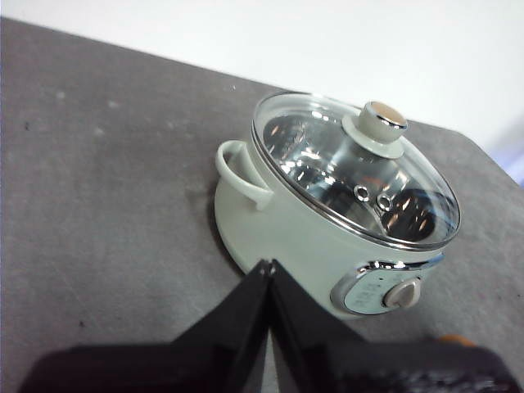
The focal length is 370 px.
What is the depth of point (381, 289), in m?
0.33
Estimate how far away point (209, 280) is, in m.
0.38
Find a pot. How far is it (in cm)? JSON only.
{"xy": [361, 247], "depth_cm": 30.3}
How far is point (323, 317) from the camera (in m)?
0.09
